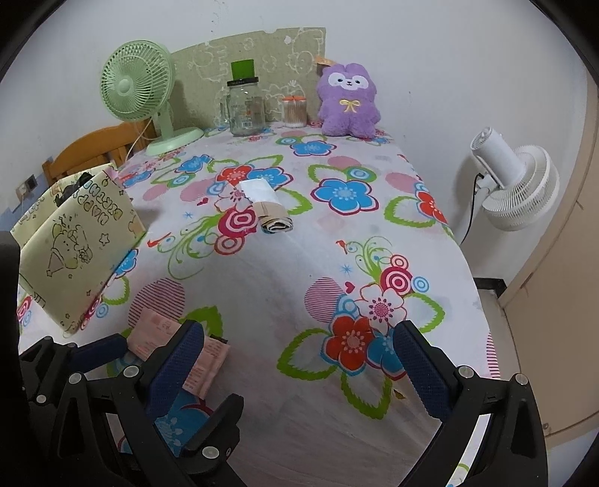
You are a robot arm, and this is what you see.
Prompt: The spot at (x=242, y=442) and the spot at (x=409, y=265): distance? [cm] A rough figure will do.
Response: 19

Prompt: Estimate the distance between the camera and the spot at (x=257, y=322). [cm] A rough figure will do.
Response: 16

Prompt: how much farther is the spot at (x=383, y=416) compared to the spot at (x=184, y=371)
[cm] A rough figure will do.
Response: 2

Prompt: Can you tell how far the spot at (x=409, y=265) is from the camera? [cm] A rough figure will do.
Response: 19

Prompt: How far are the spot at (x=257, y=322) and the spot at (x=383, y=416) from each other? [cm] A rough figure will do.
Response: 11

Prompt: Give me the range from the camera to the spot at (x=242, y=442). [cm] A rough figure will do.
Response: 10

